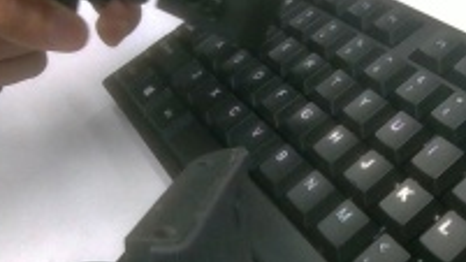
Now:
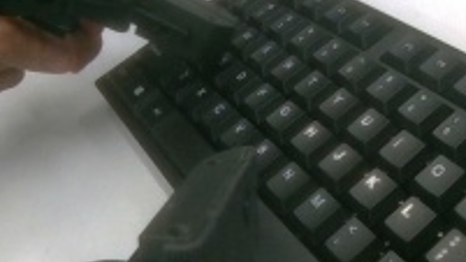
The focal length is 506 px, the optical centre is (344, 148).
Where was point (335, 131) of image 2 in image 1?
[361, 136]
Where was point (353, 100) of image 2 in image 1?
[381, 103]
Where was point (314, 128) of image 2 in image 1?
[338, 133]
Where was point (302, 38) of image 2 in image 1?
[323, 34]
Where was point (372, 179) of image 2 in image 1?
[404, 191]
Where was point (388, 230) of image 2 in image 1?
[424, 249]
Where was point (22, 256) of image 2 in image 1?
out of view
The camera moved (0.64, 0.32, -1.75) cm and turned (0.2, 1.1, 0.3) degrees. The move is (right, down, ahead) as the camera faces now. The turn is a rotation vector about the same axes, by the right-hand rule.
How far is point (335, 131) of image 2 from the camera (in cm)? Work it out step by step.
Match in image 1: (361, 136)
Lens distortion: small
With the camera's turn undone = (361, 136) rotated by (-0.2, -1.1, -0.3) degrees = (351, 138)
Shift in x = 351 - 335 = 16 px
Pixels from centre = 351 - 344 = 7 px
Depth = (focal length * move right - pixels from centre * move ahead) / shift = (506 * 0.64 - 7 * (-1.75)) / 16 = (323.84 - (-12.25)) / 16 = 336.09 / 16 = 21.0 cm
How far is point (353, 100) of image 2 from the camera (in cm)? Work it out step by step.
Match in image 1: (381, 103)
Lens distortion: small
With the camera's turn undone = (381, 103) rotated by (-0.2, -1.1, -0.3) degrees = (371, 105)
Shift in x = 371 - 353 = 18 px
Pixels from centre = 371 - 344 = 27 px
Depth = (focal length * move right - pixels from centre * move ahead) / shift = (506 * 0.64 - 27 * (-1.75)) / 18 = (323.84 - (-47.25)) / 18 = 371.09 / 18 = 20.6 cm
